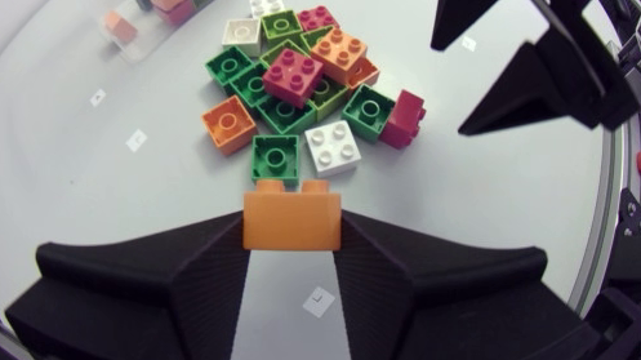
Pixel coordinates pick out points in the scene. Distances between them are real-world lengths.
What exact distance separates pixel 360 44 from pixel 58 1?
1.757ft

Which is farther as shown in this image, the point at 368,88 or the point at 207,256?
the point at 368,88

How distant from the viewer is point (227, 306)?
0.076 metres

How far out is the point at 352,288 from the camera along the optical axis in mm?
82

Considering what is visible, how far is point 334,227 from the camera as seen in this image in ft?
0.317

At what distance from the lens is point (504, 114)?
0.119 metres

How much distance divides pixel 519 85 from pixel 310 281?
171 mm

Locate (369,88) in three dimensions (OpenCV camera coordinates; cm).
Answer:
(3.8, -6.8, 21.1)

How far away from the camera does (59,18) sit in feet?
0.879

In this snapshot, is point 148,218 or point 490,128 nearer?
point 490,128

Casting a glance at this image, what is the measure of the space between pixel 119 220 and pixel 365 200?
19.7 cm

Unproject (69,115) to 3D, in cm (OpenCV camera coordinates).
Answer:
(-26.8, -5.9, 22.2)

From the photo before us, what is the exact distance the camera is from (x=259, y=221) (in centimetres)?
9.4

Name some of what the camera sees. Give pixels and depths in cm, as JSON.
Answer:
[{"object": "orange brick", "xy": [293, 214], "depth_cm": 9.5}]

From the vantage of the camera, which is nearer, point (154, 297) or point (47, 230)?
point (154, 297)

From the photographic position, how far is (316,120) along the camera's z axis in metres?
0.218

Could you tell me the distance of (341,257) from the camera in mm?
96

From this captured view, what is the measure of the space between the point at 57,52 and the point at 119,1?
207mm
